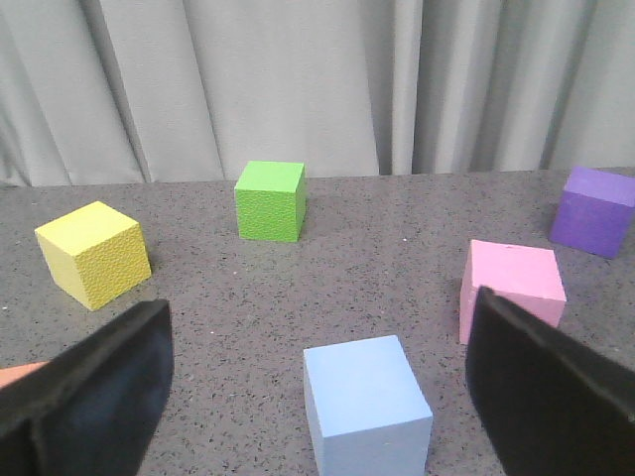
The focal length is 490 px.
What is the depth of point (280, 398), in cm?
34.2
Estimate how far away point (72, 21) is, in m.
0.501
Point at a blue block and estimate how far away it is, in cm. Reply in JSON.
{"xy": [369, 414], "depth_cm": 26.3}
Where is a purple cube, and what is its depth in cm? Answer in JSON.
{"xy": [596, 207], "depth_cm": 45.2}
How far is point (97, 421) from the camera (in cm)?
7.4
